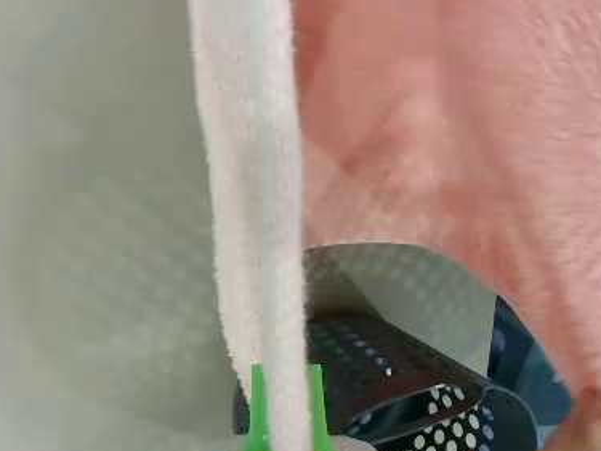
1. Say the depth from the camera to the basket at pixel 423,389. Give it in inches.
13.8 inches.
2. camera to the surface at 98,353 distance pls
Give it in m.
0.495 meters.
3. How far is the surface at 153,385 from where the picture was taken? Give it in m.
0.517 meters.
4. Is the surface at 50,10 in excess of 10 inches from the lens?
Yes.
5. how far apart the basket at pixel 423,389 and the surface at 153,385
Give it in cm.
27.7 centimeters.
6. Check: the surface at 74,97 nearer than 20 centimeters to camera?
No.
